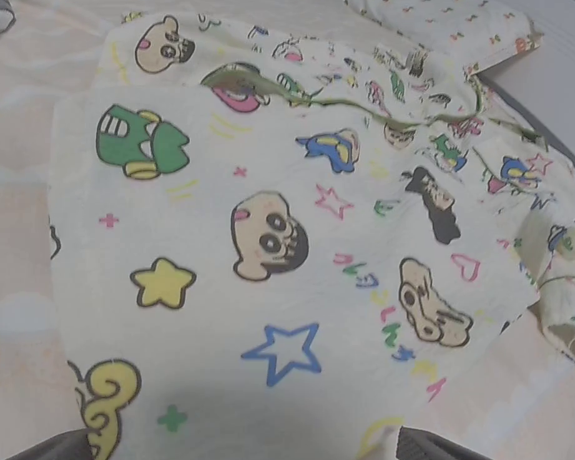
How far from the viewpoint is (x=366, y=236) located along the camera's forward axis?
0.17 m

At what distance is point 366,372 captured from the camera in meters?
0.11

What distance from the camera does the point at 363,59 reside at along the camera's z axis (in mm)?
438

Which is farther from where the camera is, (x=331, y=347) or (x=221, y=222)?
(x=221, y=222)

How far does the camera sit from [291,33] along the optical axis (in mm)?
438

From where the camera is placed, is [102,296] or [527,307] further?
[527,307]

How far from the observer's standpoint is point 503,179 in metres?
0.29

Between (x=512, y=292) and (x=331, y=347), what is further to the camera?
(x=512, y=292)

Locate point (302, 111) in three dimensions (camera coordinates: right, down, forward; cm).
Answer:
(1.2, -8.5, 22.9)

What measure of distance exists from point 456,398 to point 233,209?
0.13 metres

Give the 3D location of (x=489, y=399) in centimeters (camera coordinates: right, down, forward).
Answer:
(10.2, 7.9, 13.3)

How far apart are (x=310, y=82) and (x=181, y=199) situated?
214 millimetres

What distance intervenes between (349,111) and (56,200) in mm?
215

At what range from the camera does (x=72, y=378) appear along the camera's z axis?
0.08 m

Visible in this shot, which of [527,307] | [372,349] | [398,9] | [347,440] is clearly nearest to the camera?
[347,440]

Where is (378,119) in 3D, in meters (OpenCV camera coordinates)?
(0.082, -0.099, 0.284)

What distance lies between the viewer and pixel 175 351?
9.6cm

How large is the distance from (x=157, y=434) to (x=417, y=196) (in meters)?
0.19

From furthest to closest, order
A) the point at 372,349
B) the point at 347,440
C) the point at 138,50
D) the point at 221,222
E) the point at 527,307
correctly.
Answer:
the point at 138,50 > the point at 527,307 > the point at 221,222 > the point at 372,349 > the point at 347,440

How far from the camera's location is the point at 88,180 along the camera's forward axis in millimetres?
132

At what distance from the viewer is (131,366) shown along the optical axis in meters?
0.09

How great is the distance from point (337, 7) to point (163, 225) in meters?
1.06

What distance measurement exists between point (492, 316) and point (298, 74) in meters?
0.27
